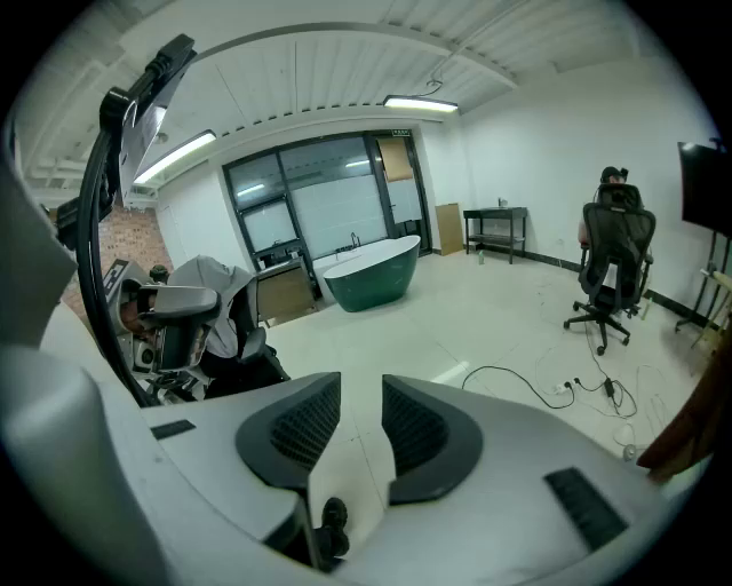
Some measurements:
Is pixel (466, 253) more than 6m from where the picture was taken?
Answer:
No.
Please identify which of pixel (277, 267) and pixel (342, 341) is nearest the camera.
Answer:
Pixel (342, 341).
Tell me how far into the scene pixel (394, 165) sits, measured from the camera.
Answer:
2.84m.
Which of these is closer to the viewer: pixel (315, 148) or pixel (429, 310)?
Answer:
Pixel (429, 310).
